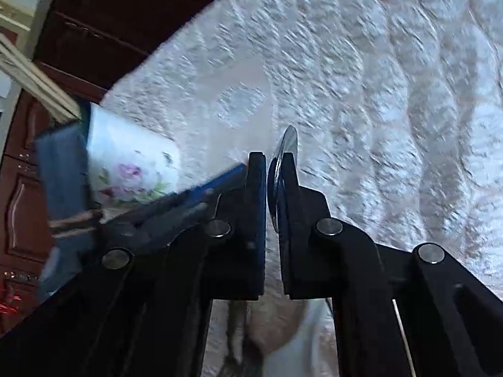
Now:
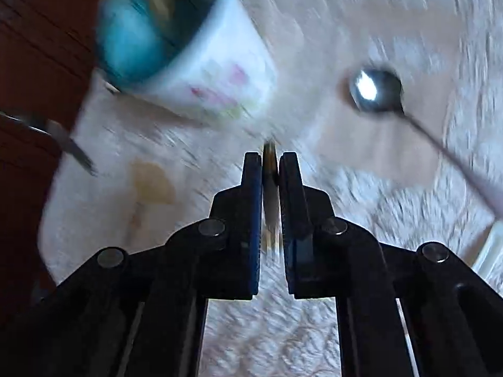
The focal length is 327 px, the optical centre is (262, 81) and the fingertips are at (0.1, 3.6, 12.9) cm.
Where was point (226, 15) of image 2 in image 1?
[94, 134]
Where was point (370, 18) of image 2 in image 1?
[208, 86]
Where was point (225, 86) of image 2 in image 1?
[123, 181]
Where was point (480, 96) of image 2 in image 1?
[296, 112]
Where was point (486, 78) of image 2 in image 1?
[297, 91]
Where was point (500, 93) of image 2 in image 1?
[312, 99]
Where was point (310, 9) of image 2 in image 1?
[180, 98]
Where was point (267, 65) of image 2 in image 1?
[164, 153]
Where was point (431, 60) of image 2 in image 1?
[254, 99]
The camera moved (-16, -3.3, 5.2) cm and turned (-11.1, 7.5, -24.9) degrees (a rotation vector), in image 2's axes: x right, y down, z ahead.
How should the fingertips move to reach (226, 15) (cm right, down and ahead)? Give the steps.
In image 1: (94, 134)
Lens distortion: too large to triangulate
Depth by eye ≈ 18.9 cm
Right of the camera = (x − centre x) × depth ÷ focal length = (226 − 262) × 18.9 ÷ 327 = -2.1 cm
Down from the camera = (y − centre y) × depth ÷ focal length = (15 − 81) × 18.9 ÷ 327 = -3.8 cm
Offset = (right, down, depth) − fingertips = (-2.1, -3.8, 18.9) − (0.1, 3.6, 12.9) = (-2.2, -7.4, 6.0) cm
Would closing now pinch that exact spot? no
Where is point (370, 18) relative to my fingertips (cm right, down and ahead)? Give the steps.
In image 1: (208, 86)
Lens distortion: small
With the camera's turn undone = (208, 86) rotated by (11.1, -7.5, 24.9) degrees = (179, -11)
Shift in x = 179 − 370 = -191 px
Pixels from centre = 179 − 262 = -83 px
Depth = (focal length × move right − pixels from centre × move ahead) ÷ shift = (327 × (-16) − (-83) × 5.2) ÷ (-191) = (-5232 − (-431.6)) ÷ (-191) = -4800.4 ÷ (-191) = 25.1 cm
Right of the camera ≈ 8.7 cm
Down from the camera ≈ -5.1 cm
Offset = (right, down, depth) − fingertips = (8.7, -5.1, 25.1) − (0.1, 3.6, 12.9) = (8.6, -8.7, 12.2) cm
Would closing now pinch that exact spot? no
